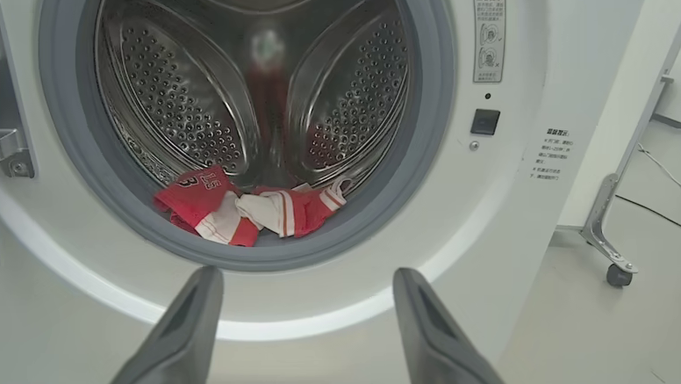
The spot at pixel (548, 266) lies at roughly 113.4 cm from the camera.
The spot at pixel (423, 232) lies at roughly 42.4 cm from the camera.
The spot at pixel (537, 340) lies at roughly 85.8 cm from the camera.
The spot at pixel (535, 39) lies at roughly 35.3 cm from the camera.
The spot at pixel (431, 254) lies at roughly 43.3 cm from the camera.
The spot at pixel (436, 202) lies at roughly 41.3 cm from the camera.
